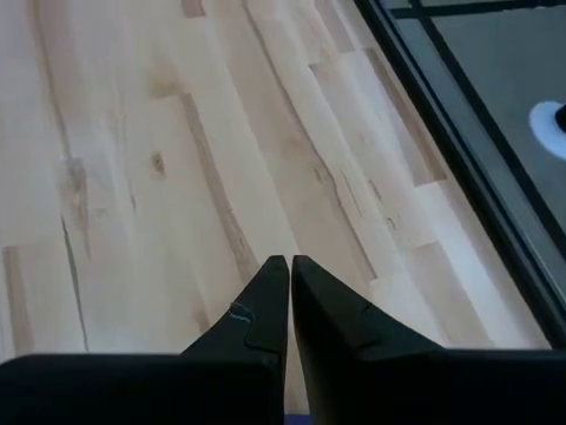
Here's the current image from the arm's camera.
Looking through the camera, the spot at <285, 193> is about 13.6 inches away.
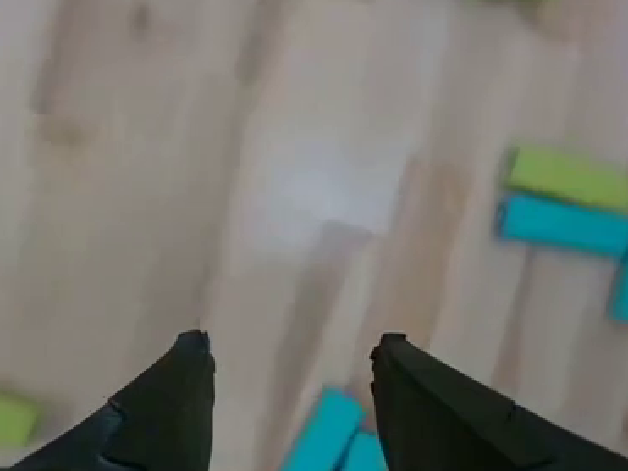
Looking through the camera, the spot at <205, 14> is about 12.5 inches away.
